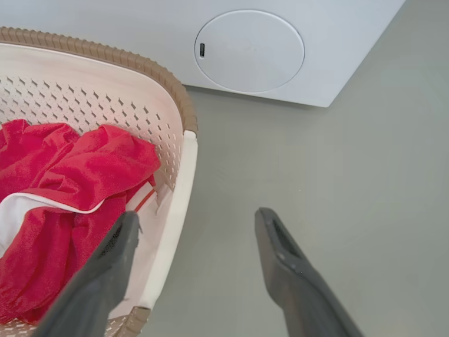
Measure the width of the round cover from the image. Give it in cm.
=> 10.5 centimetres
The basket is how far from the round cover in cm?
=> 17.6 centimetres
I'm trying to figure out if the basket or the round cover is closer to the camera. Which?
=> the basket
